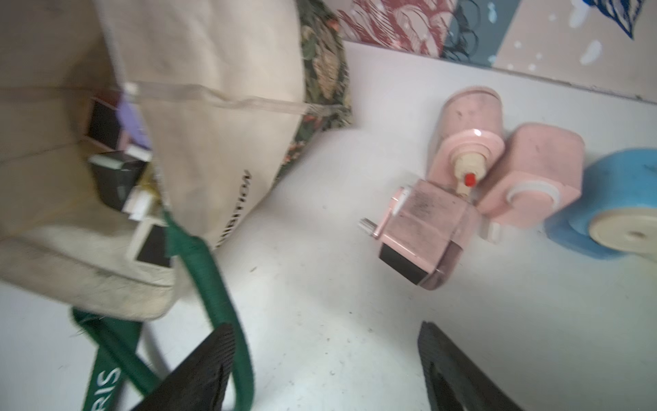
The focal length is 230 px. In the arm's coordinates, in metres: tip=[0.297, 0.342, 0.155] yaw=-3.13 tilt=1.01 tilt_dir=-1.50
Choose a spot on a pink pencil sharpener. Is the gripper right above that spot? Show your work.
Pink pencil sharpener: pixel (425, 230)
Where the gripper would land: (341, 344)
Offset right in the picture ≈ 0.078 m
Offset up in the picture ≈ 0.081 m
Picture right, in the arm's axes = (cos(yaw), sin(yaw)) = (cos(-3.13), sin(-3.13)) = (-1.000, -0.012)
Picture up, in the arm's axes = (-sin(yaw), cos(yaw)) = (0.012, -1.000)
Move = offset right * picture right + offset up * picture up = 0.078 * (-1.000, -0.012) + 0.081 * (0.012, -1.000) = (-0.077, -0.082) m
Goal = tip + move = (0.297, 0.342) + (-0.077, -0.082) = (0.220, 0.260) m
Length of the move = sqrt((-0.077)^2 + (-0.082)^2) = 0.112 m
Lined up (within 0.02 m)? 0.112 >= 0.02, so no
